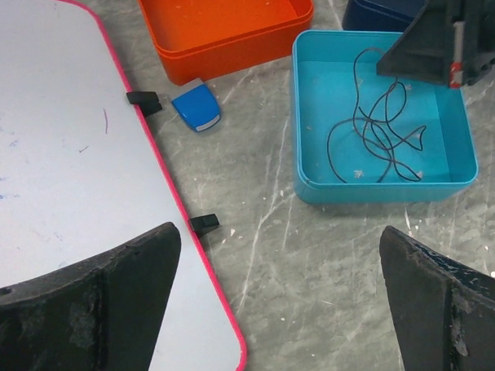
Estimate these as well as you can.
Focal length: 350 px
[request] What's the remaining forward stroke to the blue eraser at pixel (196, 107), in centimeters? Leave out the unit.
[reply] 23.2
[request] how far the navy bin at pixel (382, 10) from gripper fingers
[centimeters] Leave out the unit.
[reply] 35.9
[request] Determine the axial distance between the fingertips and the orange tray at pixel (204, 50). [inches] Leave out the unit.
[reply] 10.6
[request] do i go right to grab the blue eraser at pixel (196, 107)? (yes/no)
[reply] no
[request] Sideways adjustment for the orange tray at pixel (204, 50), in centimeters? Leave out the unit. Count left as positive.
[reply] 9.2
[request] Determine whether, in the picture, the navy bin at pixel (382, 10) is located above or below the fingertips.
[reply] above
